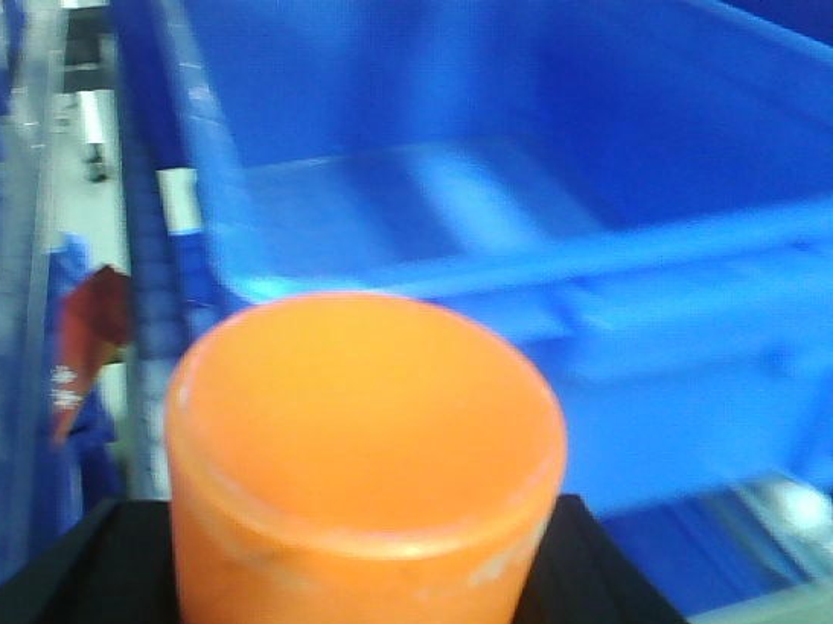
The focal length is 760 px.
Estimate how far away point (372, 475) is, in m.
0.08
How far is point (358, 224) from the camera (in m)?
0.56
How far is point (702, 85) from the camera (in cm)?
44.5
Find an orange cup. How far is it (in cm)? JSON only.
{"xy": [361, 487], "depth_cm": 7.8}
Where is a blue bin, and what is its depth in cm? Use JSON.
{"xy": [498, 230], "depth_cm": 55.1}
